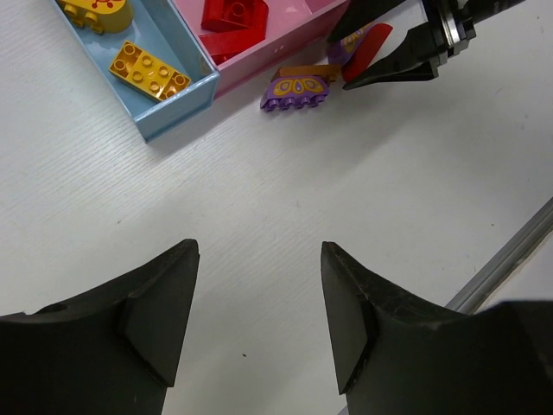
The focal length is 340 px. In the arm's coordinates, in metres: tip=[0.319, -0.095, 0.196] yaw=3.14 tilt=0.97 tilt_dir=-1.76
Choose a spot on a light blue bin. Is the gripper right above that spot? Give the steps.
Light blue bin: at (158, 30)
Where the gripper would land: (217, 238)
Offset right in the image ≈ -0.058 m
Offset up in the image ≈ 0.194 m
Image right, in the arm's axes = (cos(yaw), sin(yaw)) = (cos(3.14), sin(3.14)) = (-1.000, 0.002)
Image up, in the arm's axes = (-sin(yaw), cos(yaw)) = (-0.002, -1.000)
Move = offset right · image right + offset up · image up = -0.058 · (-1.000, 0.002) + 0.194 · (-0.002, -1.000) = (0.058, -0.194) m
Target = tip + move = (0.319, -0.095) + (0.058, -0.194) = (0.377, -0.289) m
Length of the move = √(0.058² + (-0.194)²) = 0.202 m
Lined up (within 0.02 m)? 0.202 ≥ 0.02, so no
